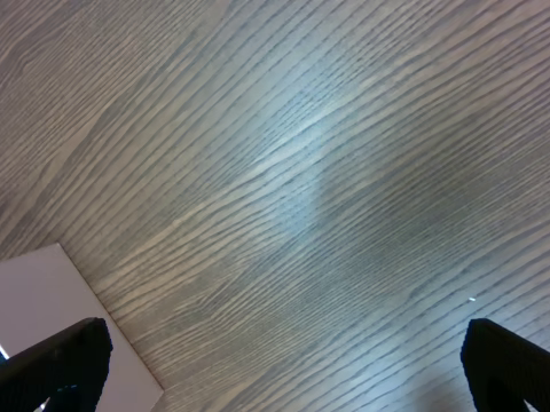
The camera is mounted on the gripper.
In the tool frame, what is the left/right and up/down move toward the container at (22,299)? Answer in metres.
left by 0.216, down by 0.127

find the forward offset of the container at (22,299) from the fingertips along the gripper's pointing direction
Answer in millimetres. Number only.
172

